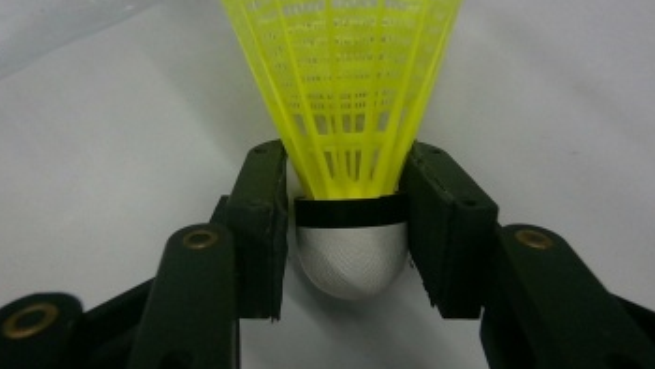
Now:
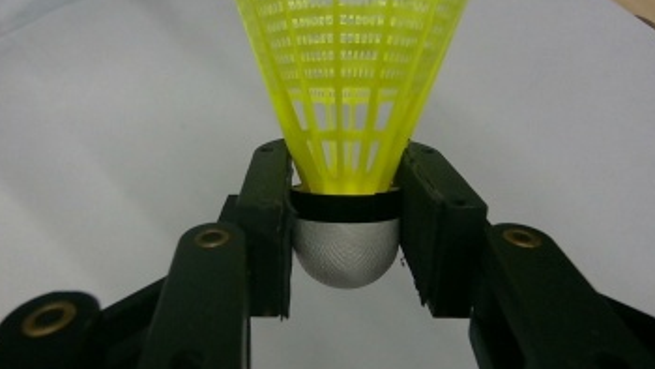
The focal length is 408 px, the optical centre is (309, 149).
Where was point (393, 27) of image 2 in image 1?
moved
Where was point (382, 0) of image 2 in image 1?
moved
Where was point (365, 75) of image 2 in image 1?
moved
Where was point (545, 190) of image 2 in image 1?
out of view
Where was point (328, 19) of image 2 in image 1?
moved
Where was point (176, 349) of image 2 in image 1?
on the gripper
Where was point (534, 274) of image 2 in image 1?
on the gripper
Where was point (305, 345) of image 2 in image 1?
out of view
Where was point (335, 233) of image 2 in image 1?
moved
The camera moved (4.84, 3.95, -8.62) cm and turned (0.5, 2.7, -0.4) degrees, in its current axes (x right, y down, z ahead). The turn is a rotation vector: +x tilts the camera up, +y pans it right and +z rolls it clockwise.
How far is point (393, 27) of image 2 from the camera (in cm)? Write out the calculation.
Match in image 1: it moved, so can't triangulate
Depth by eye ≈ 6.2 cm
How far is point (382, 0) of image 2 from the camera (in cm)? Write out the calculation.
Match in image 1: it moved, so can't triangulate
Depth by eye ≈ 6.0 cm
